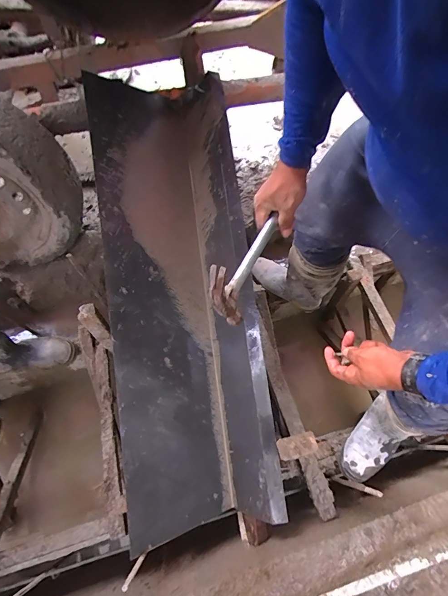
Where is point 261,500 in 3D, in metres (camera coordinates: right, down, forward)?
(0.097, 0.531, 0.852)

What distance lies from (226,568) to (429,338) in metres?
0.748

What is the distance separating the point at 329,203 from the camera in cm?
66.4

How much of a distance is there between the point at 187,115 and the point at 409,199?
2.899ft

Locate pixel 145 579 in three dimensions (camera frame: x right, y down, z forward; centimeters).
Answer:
(-21.7, 77.6, 89.6)

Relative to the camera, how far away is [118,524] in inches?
34.31

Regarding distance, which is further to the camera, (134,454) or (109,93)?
(109,93)

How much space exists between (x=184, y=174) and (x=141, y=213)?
0.211m

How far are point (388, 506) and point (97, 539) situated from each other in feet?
2.584

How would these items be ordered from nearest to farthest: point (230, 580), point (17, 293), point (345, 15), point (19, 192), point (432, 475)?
point (345, 15)
point (230, 580)
point (19, 192)
point (432, 475)
point (17, 293)

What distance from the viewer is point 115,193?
33.66 inches

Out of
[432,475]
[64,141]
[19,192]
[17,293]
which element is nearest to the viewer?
[19,192]

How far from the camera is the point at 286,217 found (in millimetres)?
578

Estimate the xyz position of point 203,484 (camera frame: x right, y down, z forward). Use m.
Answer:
(-0.056, 0.511, 0.891)

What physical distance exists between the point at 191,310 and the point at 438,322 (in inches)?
23.91

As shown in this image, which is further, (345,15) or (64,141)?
(64,141)

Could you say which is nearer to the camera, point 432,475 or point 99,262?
point 432,475

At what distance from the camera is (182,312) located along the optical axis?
3.023ft

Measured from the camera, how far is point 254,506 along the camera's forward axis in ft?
2.832

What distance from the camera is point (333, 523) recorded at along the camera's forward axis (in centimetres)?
86.5

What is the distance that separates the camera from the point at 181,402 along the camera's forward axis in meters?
0.878

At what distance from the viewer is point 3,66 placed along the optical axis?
82.1cm

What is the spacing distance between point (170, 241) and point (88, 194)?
20.00 inches
